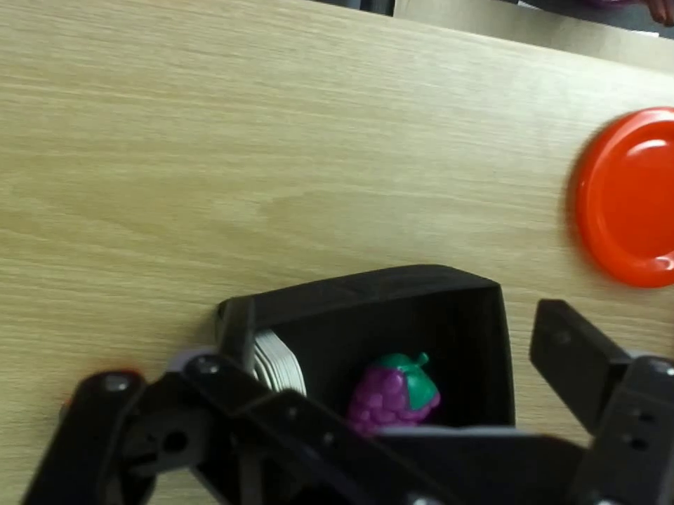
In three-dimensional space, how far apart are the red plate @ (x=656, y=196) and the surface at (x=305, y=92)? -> 282 millimeters.
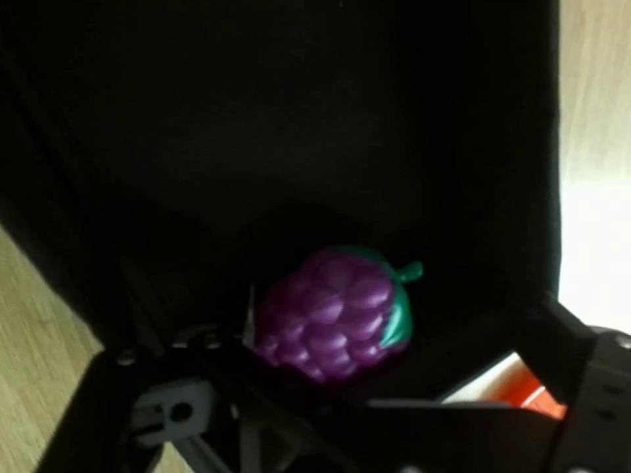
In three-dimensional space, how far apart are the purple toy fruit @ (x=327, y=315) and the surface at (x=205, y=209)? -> 58 millimeters.
